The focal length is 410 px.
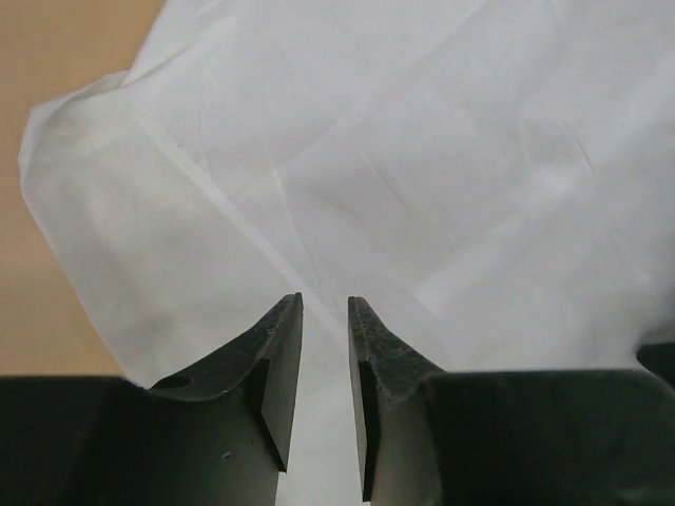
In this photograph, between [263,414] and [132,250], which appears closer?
[263,414]

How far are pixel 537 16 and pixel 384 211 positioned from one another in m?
0.165

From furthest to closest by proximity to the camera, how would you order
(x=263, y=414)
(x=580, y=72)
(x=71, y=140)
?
(x=580, y=72), (x=71, y=140), (x=263, y=414)

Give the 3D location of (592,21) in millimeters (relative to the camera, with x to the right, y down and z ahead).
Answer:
(169, -160, 274)

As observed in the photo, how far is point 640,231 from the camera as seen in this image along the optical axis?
0.288 meters

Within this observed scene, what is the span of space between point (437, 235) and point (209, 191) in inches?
5.64

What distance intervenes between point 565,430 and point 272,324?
0.090 m

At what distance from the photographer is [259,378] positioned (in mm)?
90

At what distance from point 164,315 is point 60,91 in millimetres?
137

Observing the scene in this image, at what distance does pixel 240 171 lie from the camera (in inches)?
9.63

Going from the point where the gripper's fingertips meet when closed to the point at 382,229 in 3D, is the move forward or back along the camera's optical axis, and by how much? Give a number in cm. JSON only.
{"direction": "forward", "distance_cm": 11.0}

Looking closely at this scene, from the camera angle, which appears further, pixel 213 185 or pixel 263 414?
pixel 213 185

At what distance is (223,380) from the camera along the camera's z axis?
0.249ft

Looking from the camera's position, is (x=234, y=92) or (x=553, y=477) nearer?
(x=553, y=477)

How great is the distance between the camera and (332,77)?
9.79 inches

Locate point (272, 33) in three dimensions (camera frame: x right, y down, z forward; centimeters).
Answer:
(-4.0, -13.3, 24.2)

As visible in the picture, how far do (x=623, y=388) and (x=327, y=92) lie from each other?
245 mm

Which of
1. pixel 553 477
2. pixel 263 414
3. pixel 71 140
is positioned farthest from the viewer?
pixel 71 140

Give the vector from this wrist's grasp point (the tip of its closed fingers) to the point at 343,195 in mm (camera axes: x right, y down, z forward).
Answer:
(8, -55, 105)

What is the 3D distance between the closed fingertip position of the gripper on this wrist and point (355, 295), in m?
0.113

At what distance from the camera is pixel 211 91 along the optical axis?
239mm

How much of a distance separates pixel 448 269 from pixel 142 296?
18.9cm

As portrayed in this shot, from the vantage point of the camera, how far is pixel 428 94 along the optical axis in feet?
0.849

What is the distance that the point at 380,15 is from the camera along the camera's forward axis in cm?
25.1

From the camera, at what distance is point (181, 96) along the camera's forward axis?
0.774 ft

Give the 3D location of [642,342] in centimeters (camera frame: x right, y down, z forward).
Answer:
(22.1, 6.1, 29.8)

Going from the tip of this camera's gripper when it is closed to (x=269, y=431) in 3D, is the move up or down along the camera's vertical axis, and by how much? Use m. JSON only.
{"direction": "down", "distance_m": 0.025}
